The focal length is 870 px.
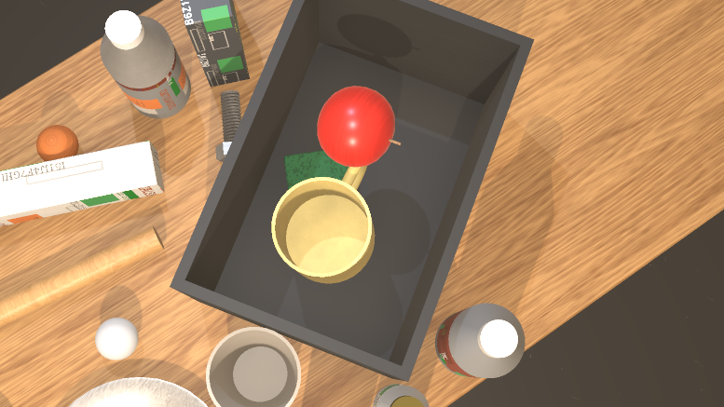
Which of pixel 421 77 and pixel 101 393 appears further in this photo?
pixel 421 77

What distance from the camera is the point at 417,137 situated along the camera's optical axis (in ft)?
2.895

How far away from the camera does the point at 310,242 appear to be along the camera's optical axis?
0.814 m

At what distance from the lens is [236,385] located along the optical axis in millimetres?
829

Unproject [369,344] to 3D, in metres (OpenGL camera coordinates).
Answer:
(0.007, -0.136, -0.843)

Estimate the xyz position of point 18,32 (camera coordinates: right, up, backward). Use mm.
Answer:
(-659, 328, -1651)

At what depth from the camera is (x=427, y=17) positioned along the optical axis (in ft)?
2.436

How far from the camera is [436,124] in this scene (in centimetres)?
88.6

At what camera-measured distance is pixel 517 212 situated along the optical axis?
2.872ft

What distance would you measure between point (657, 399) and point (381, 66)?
3.218 ft

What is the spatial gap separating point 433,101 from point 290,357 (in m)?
0.299

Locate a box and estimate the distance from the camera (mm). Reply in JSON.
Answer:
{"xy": [56, 186], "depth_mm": 819}

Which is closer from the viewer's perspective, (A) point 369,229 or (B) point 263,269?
(A) point 369,229

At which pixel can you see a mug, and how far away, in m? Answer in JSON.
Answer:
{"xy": [324, 227], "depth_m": 0.816}

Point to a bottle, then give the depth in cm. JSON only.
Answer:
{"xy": [481, 342], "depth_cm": 69.4}

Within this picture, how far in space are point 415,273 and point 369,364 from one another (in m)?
0.196

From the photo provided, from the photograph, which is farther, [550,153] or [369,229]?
[550,153]

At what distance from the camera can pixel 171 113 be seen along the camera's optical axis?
0.871m

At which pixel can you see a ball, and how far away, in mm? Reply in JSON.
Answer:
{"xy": [116, 338], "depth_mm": 798}

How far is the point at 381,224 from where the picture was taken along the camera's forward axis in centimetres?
86.4

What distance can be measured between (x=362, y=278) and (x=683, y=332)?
96.0 centimetres
